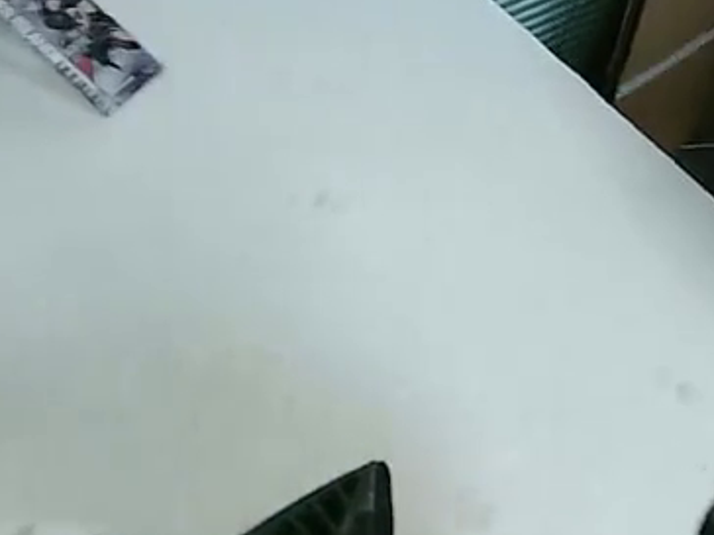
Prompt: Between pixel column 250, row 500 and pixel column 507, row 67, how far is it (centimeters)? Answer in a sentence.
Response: As the crow flies, pixel column 507, row 67 to pixel column 250, row 500 is 34 cm.

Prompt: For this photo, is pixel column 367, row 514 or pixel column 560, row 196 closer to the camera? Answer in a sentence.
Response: Pixel column 367, row 514 and pixel column 560, row 196 differ in depth, and the closer of them is pixel column 367, row 514.

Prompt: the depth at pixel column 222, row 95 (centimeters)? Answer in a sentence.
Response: Pixel column 222, row 95 appears at a camera distance of 54 cm.

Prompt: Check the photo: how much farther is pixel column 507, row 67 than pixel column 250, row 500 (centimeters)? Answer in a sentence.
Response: From the viewpoint, pixel column 507, row 67 is farther than pixel column 250, row 500 by approximately 19 cm.

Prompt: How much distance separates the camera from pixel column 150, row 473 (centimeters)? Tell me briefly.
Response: Pixel column 150, row 473 is at a depth of 40 cm.

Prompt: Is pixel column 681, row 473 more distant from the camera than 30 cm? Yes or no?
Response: yes

